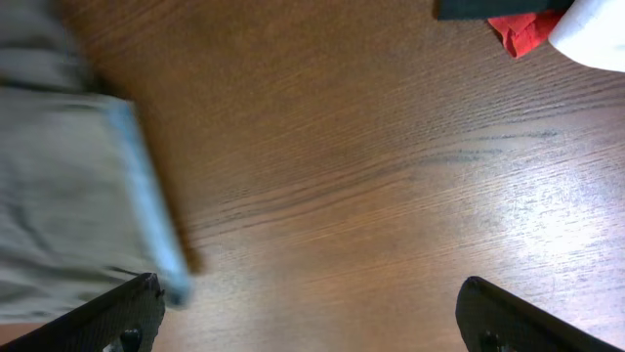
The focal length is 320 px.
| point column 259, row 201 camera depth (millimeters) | 274 |
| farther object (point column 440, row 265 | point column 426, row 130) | point column 440, row 265 |
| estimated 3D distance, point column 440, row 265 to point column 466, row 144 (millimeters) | 112 |
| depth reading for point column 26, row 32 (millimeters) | 240 |
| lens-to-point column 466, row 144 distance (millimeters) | 228 |
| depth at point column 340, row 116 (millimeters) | 233 |
